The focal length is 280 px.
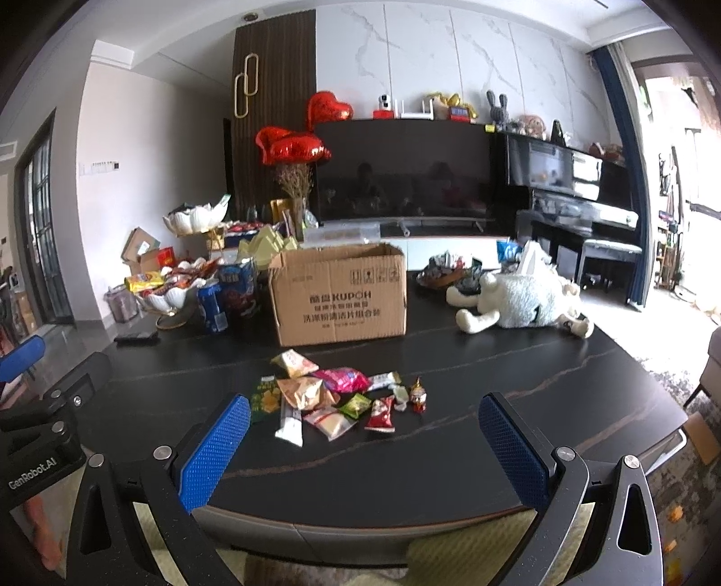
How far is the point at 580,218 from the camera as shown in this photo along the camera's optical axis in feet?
4.454

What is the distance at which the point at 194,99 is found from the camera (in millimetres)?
2208

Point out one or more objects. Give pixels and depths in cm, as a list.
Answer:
- dark table (517, 360): 41.9 cm
- open cardboard box (340, 295): 46.0 cm
- red-and-white packet (381, 413): 32.1 cm
- loose snacks (355, 406): 33.9 cm

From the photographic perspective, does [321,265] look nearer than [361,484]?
No

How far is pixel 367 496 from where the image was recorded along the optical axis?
0.236m

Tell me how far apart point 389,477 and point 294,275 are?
1.072ft

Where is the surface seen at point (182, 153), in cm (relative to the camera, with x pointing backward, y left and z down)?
(-231.5, 211.5, -180.9)

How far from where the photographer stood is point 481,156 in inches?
62.05

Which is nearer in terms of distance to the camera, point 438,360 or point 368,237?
point 438,360

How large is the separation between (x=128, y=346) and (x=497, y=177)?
2.128 m

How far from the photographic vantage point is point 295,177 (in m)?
1.620

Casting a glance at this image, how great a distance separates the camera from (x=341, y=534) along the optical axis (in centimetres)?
20.5

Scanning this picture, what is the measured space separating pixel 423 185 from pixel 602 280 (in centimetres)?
177.3

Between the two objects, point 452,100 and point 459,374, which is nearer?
point 459,374

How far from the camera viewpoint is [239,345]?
1.669ft

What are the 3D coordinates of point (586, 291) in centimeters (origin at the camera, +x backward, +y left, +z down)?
(-175.0, -182.9, -15.2)

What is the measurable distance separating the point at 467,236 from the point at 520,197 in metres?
0.430

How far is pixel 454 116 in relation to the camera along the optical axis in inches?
57.49
